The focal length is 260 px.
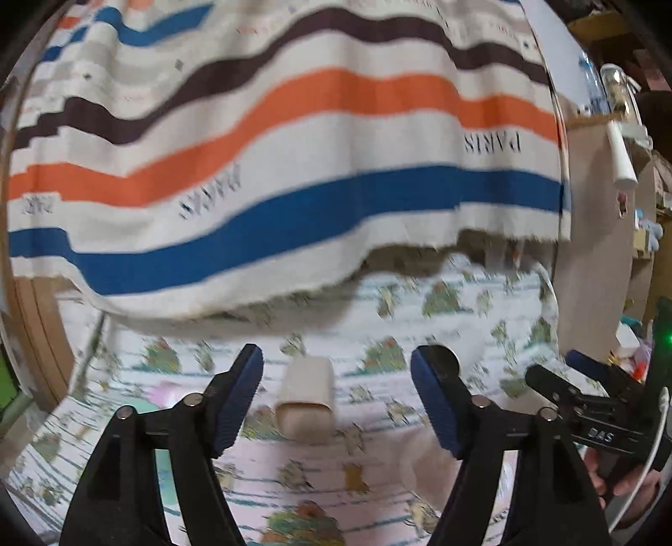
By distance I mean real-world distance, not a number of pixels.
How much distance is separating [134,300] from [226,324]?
0.15 metres

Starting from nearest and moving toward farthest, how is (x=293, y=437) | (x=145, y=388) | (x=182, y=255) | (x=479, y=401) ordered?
(x=479, y=401) → (x=293, y=437) → (x=182, y=255) → (x=145, y=388)

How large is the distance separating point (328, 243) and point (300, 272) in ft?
0.14

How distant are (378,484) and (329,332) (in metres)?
0.24

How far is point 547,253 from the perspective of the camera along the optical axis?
42.6 cm

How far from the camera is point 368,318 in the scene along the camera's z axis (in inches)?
15.76

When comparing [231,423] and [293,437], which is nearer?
[231,423]

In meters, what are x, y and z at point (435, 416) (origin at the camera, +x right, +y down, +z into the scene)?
(0.039, 0.052, 0.084)

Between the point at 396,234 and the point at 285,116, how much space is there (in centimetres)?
21.1

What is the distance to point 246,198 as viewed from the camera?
0.26 m

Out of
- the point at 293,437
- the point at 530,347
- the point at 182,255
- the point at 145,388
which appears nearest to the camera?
the point at 293,437

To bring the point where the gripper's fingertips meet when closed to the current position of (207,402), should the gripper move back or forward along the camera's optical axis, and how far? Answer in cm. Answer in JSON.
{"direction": "back", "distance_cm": 5.9}

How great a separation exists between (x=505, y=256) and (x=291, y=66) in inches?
18.07

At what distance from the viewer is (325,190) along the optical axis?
25.9 centimetres

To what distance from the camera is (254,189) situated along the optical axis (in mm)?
257

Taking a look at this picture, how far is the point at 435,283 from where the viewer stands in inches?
15.80

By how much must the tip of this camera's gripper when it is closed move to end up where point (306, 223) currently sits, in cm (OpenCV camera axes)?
(-2.9, -9.4, 13.2)

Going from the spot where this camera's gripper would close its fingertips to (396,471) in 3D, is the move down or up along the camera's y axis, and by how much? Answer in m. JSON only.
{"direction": "down", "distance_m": 0.170}

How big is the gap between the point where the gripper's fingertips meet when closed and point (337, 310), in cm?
26.2

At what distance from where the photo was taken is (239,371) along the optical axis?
0.303ft

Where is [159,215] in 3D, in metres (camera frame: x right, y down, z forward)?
(-0.258, -0.097, 0.309)

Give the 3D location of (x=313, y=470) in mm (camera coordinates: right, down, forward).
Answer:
(-23, 204, 223)

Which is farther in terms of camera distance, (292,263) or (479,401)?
(292,263)

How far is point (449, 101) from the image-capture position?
276 millimetres

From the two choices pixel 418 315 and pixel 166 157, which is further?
pixel 418 315

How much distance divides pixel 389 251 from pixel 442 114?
0.29 m

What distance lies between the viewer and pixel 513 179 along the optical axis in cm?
32.3
